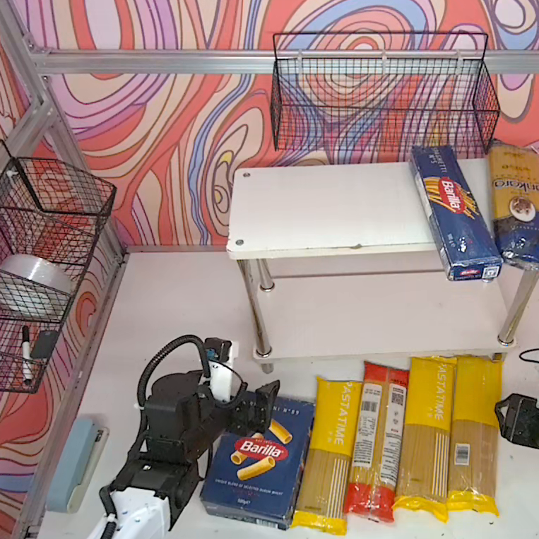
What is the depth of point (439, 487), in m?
0.849
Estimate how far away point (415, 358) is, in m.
1.022
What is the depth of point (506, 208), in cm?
77.0
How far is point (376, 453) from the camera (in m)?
0.880
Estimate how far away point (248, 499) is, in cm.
79.1
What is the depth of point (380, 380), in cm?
98.0
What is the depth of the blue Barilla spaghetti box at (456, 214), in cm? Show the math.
Real size ≈ 8.3 cm
Endpoints: (429, 222), (482, 207)
Apparent size = √((482 − 429)² + (222 − 207)²) = 55 px
Focal length ≈ 520 px
Distance = focal length × real size ÷ apparent size = 520 × 8.3 ÷ 55 = 78.5 cm
